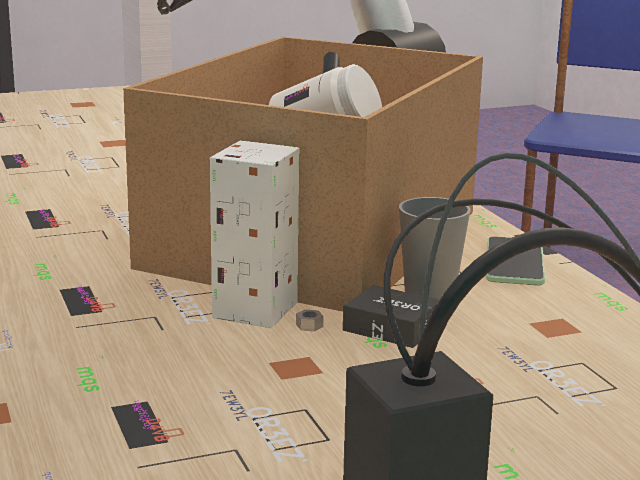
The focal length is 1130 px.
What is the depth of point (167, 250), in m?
1.329
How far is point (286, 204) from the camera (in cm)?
119.7
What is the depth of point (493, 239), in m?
1.459
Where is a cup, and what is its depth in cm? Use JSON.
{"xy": [423, 243], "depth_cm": 123.0}
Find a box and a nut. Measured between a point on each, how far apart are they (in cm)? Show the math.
Box: pixel (373, 315), depth ~ 117.8 cm
Nut: pixel (309, 320), depth ~ 119.7 cm
Offset in the image plane ~ 6.7 cm
Depth offset = 119.7 - 117.8 = 1.9 cm
Distance = sqrt(offset in the image plane**2 + depth offset**2) = sqrt(6.7**2 + 1.9**2) = 7.0 cm
